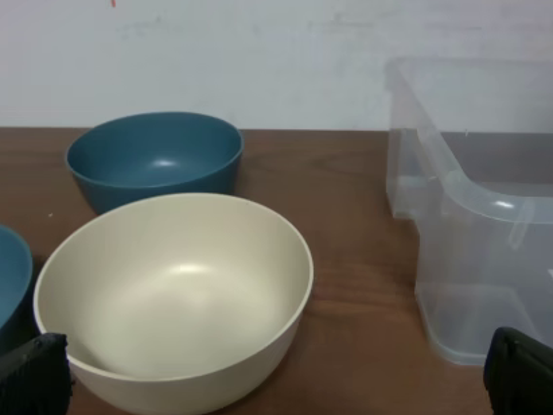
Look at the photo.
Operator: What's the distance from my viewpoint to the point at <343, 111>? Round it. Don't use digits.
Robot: twenty-four inches
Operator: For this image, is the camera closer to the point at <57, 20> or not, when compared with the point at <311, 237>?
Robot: nope
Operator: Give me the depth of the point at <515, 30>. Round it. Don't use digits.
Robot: twenty-one inches
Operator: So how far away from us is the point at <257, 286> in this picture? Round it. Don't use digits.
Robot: thirteen inches
